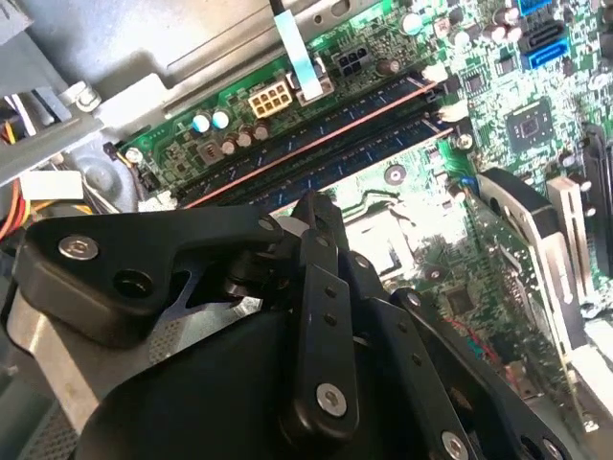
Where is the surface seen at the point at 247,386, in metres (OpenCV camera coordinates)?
(-0.010, 0.027, 0.065)

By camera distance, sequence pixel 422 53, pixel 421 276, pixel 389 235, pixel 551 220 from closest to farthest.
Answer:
pixel 551 220, pixel 422 53, pixel 389 235, pixel 421 276

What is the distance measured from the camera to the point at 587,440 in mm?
211

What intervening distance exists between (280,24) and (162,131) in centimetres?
8.0

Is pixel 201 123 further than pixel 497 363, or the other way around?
pixel 497 363

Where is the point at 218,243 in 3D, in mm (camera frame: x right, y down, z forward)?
(-21, 4, 93)

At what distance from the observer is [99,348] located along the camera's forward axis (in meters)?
0.065

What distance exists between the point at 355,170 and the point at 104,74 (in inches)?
5.44

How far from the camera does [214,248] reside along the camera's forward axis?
93 mm

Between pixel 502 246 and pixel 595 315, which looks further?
pixel 595 315

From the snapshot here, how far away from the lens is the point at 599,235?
0.220 meters

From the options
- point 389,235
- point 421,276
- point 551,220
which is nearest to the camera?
point 551,220

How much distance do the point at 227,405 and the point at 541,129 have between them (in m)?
0.207

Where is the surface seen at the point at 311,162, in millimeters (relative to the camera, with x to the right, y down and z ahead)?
(3, -35, 197)

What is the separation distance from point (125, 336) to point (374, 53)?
0.163 metres

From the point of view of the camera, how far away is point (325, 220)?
0.449ft

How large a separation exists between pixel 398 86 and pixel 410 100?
0.013 metres

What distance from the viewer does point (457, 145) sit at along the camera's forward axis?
0.653 ft

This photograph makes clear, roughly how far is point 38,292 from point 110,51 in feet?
0.552

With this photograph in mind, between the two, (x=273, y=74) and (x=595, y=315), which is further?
(x=595, y=315)

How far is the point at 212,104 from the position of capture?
186 millimetres

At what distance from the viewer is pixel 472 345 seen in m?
0.267

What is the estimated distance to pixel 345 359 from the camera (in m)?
0.073
